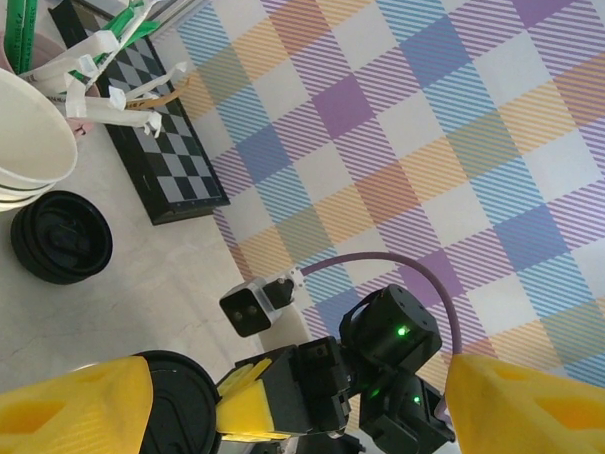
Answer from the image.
Question: How far back is the spot at (598, 196) relative to the clamped lid at (175, 397), as seen by the camera?
Answer: 38.5 cm.

Question: So how far away from us is the black-and-white chequered board at (171, 137) in this picture?
Answer: 63.8 cm.

Question: What's the range from the camera to the spot at (421, 98)?
Answer: 67.9 cm.

Question: Work out how far the spot at (459, 254) is from the camera's viewpoint.
Answer: 69.5 cm.

Question: Next: depth of the spot at (108, 254) minus depth of the spot at (465, 451).
Answer: 32.1 cm.

